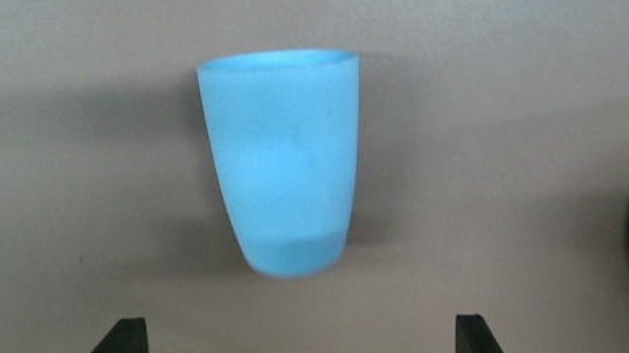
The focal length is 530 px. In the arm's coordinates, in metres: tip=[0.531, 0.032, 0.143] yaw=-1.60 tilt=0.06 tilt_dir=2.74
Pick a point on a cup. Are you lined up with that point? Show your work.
Cup: at (282, 108)
Where the gripper would land: (318, 223)
Gap right in the image: about -0.015 m
Gap up in the image: about 0.059 m
Image right, in the arm's axes = (cos(yaw), sin(yaw)) = (cos(-1.60), sin(-1.60)) = (-0.029, -1.000)
Image up, in the arm's axes = (-sin(yaw), cos(yaw)) = (1.000, -0.029)
Move = gap right * image right + gap up * image up = -0.015 * (-0.029, -1.000) + 0.059 * (1.000, -0.029) = (0.059, 0.013) m
New position = tip + move = (0.531, 0.032) + (0.059, 0.013) = (0.590, 0.045) m
Distance to move = sqrt(0.059^2 + 0.013^2) = 0.060 m
Lined up (within 0.02 m)? 0.060 >= 0.02, so no
